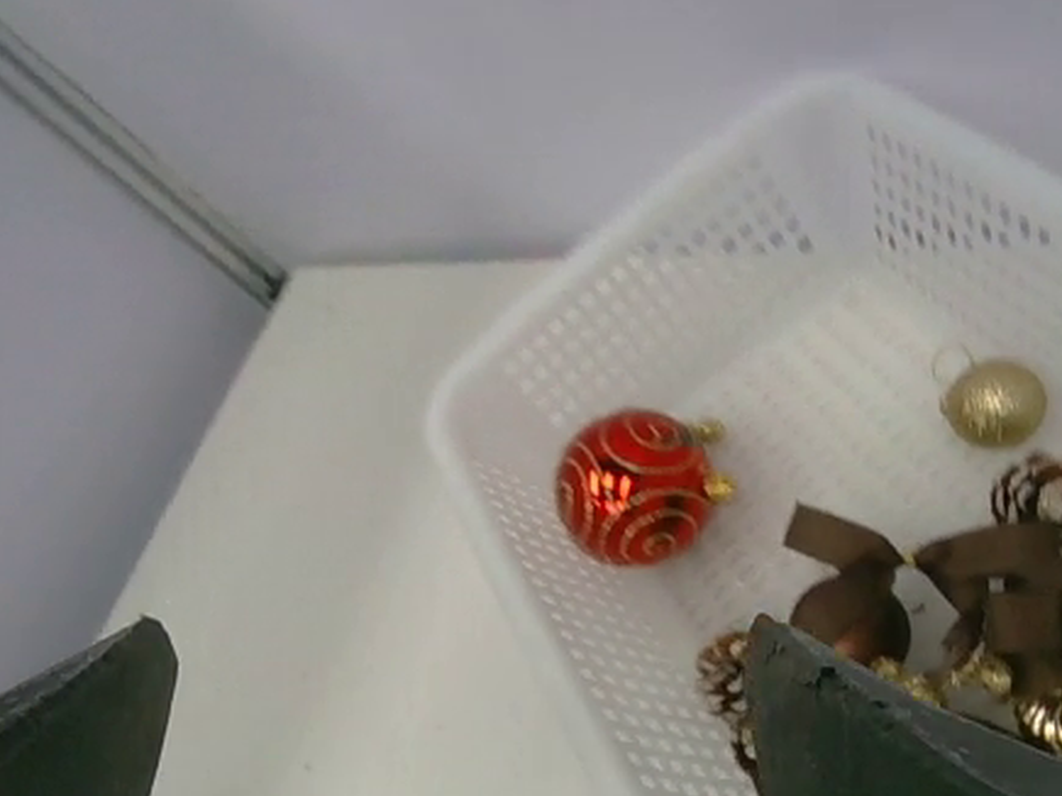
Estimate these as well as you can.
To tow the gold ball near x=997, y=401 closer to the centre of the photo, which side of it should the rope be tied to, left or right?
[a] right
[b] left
[b]
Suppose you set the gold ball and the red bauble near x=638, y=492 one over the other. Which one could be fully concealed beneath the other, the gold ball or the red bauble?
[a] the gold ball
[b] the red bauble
[a]
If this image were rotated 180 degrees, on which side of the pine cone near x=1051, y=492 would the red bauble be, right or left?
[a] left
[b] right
[b]
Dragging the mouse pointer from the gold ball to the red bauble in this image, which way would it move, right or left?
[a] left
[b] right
[a]
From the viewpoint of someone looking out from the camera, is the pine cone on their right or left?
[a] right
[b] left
[a]
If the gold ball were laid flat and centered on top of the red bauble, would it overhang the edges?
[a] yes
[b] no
[b]
